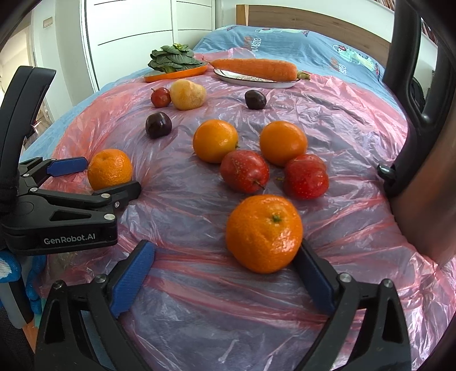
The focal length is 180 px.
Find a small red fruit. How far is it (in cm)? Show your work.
Position in the image: (244, 170)
Edges: (220, 166), (269, 176)
Span in the image = √((269 − 220)² + (176 − 166)²) = 50 px
Physical span ≈ 3.4 cm
Depth = focal length × physical span ÷ span in the image = 180 × 3.4 ÷ 50 = 12.2 cm
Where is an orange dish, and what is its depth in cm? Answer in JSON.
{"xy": [151, 78], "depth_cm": 32.9}
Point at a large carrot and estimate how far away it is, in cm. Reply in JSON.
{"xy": [282, 71], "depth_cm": 26.7}
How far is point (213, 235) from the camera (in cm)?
10.2
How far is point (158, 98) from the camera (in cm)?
21.9
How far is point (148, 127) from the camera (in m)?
0.17
